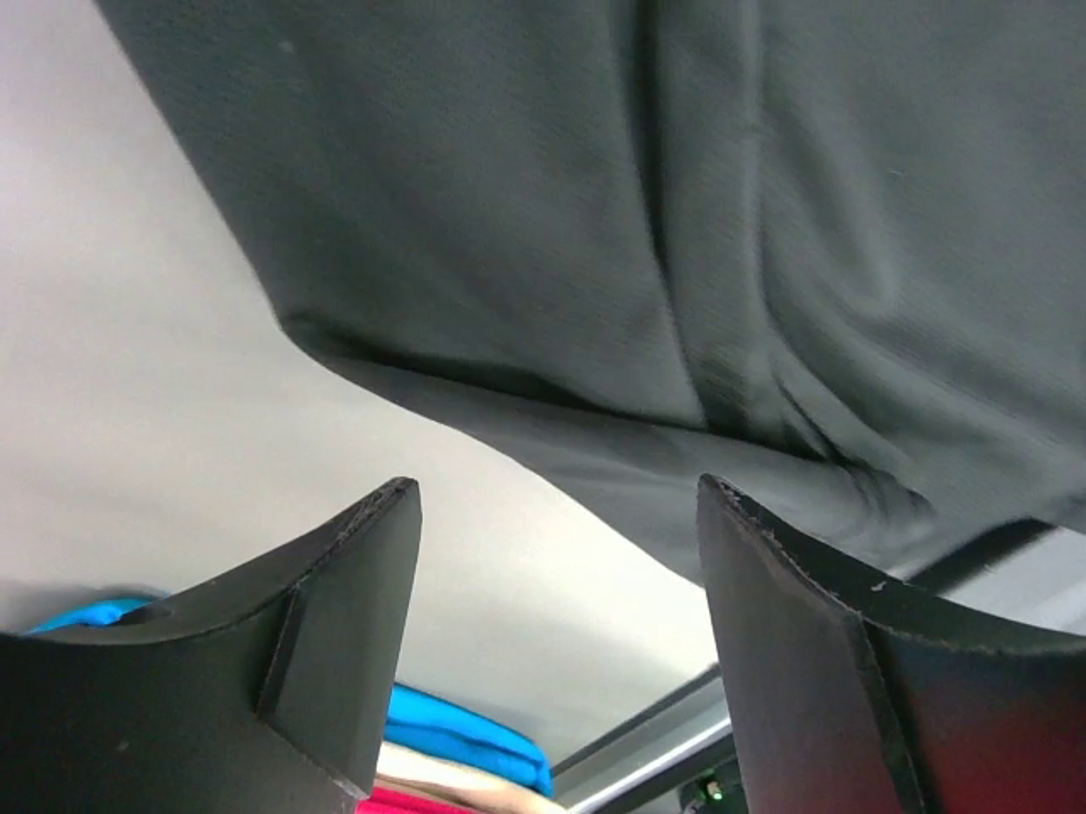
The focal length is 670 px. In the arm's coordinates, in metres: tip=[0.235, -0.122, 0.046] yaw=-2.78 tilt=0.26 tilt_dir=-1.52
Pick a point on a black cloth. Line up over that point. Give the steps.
Black cloth: at (647, 245)
Going straight down, the gripper lands at: (549, 427)
Offset right in the image ≈ 0.023 m
Offset up in the image ≈ 0.046 m
Image right, in the arm's axes = (cos(yaw), sin(yaw)) = (cos(-2.78), sin(-2.78)) = (-0.935, -0.354)
Image up, in the arm's axes = (-sin(yaw), cos(yaw)) = (0.354, -0.935)
Move = offset right · image right + offset up · image up = 0.023 · (-0.935, -0.354) + 0.046 · (0.354, -0.935) = (-0.005, -0.051) m
New position = tip + move = (0.235, -0.122) + (-0.005, -0.051) = (0.230, -0.173) m
Length of the move = √((-0.005)² + (-0.051)²) = 0.051 m
Lined up before the move (within 0.02 m)? 0.051 ≥ 0.02, so no
